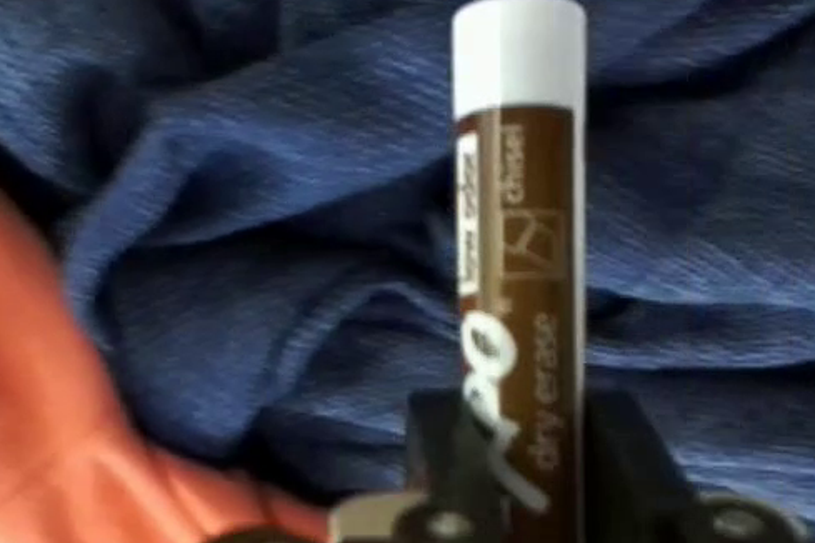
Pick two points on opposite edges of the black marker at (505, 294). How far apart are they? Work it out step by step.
Real span ≈ 1.6 cm
Opposite edges: (457, 294), (584, 294)
Span in pixels = 584 − 457 = 127 px
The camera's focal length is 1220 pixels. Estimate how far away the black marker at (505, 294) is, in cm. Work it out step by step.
Distance = focal length × real span ÷ span in pixels = 1220 × 1.6 ÷ 127 = 15.4 cm
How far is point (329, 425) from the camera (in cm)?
43.3
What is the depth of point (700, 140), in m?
0.344
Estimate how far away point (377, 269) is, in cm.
39.5
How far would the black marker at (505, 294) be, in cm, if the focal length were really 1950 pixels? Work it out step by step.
Distance = focal length × real span ÷ span in pixels = 1950 × 1.6 ÷ 127 = 24.6 cm
